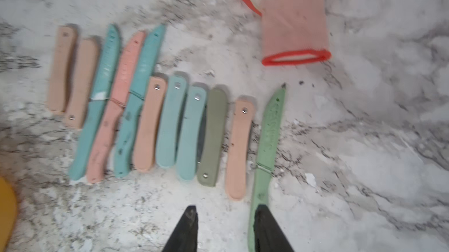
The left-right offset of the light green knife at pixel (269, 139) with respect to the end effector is 1.9in to the right.
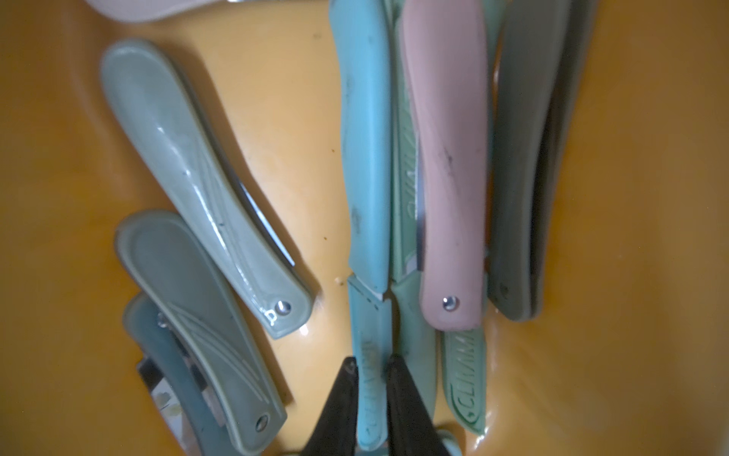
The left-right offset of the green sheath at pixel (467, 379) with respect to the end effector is 1.6in to the right.
